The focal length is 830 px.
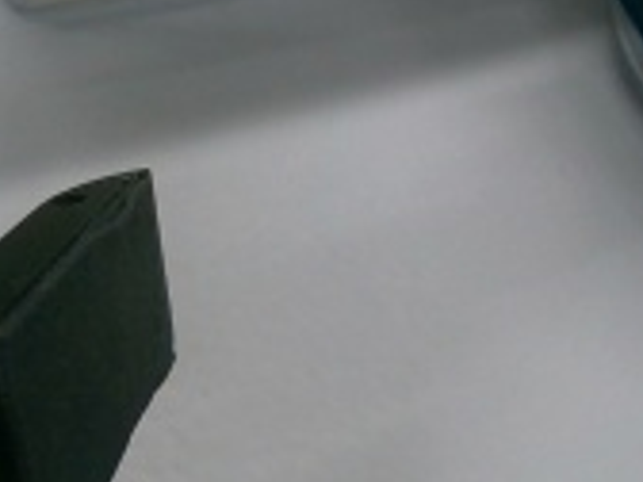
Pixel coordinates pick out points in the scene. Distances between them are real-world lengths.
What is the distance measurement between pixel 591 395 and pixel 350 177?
0.08 m

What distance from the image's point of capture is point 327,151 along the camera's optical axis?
21.1 cm

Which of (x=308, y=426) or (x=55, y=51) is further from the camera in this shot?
(x=55, y=51)

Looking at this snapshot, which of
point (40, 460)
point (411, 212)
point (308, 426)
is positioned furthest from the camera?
point (411, 212)

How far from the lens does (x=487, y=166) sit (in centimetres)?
21.7

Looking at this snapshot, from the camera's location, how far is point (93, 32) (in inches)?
8.55

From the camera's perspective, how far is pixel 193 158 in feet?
0.67

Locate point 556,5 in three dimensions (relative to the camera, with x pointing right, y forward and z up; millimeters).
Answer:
(72, 246, 71)

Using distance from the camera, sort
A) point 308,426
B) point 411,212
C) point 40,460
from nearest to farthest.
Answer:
point 40,460 < point 308,426 < point 411,212

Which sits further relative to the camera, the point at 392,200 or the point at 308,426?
the point at 392,200

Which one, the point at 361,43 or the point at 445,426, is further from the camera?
the point at 361,43

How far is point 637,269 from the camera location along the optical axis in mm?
209

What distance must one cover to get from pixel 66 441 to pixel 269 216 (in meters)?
0.12

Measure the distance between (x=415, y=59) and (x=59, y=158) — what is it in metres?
0.10

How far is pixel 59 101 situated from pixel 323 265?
2.95 inches

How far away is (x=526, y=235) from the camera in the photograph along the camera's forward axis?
209mm

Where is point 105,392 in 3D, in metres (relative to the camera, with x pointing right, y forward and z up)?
(-0.023, 0.092, -0.016)

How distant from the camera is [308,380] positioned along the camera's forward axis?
184 mm

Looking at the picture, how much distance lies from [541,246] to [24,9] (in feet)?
0.47

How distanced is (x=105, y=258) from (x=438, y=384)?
112 mm

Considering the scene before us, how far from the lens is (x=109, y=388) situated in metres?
0.09

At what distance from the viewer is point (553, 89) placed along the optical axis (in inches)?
9.12

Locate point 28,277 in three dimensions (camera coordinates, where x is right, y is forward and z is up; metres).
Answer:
(-0.028, 0.082, -0.003)
